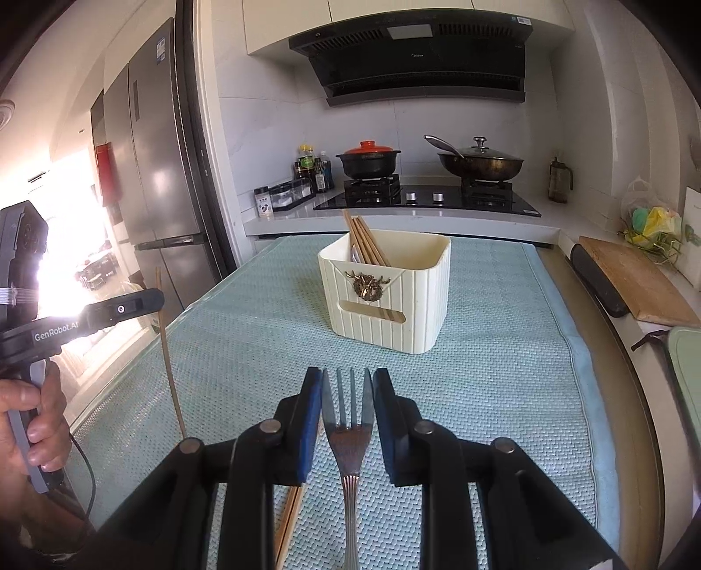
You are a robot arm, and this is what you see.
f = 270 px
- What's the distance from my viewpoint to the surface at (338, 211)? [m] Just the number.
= 0.811
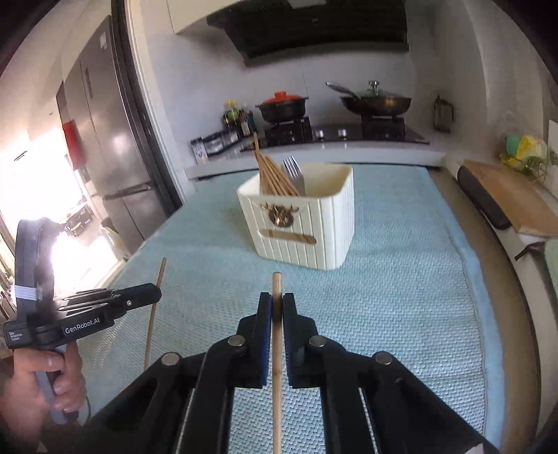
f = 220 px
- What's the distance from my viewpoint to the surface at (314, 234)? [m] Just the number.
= 0.283
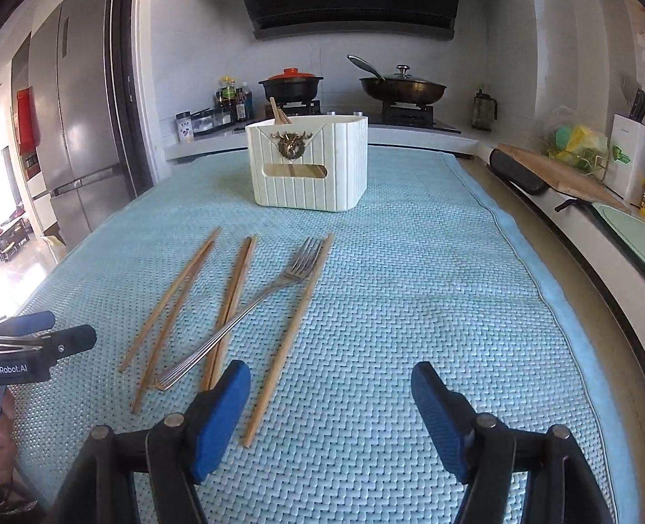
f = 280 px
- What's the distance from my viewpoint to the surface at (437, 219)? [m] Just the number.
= 0.355
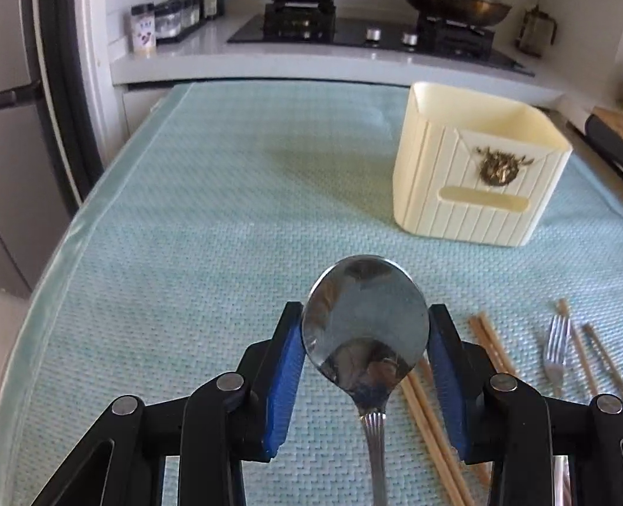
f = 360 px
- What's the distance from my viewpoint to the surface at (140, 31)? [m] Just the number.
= 0.607
